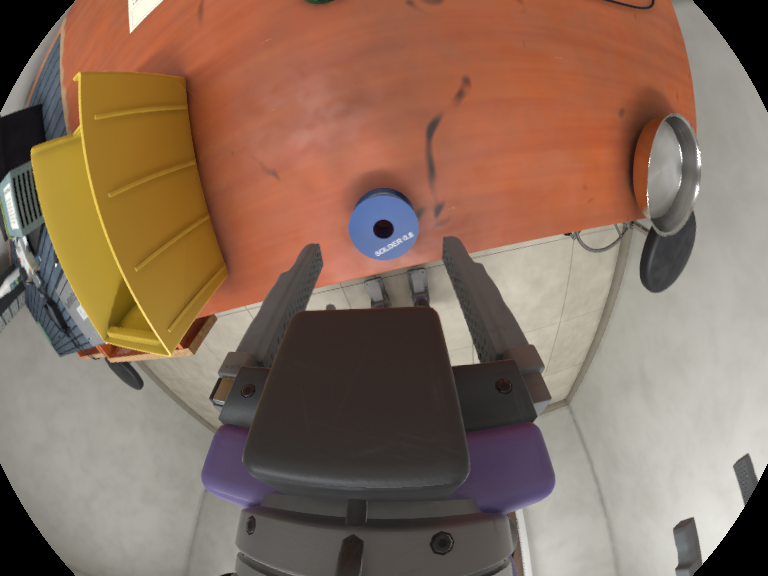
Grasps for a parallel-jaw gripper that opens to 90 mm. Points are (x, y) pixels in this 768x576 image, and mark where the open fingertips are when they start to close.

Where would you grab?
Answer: [[339, 219], [428, 223]]

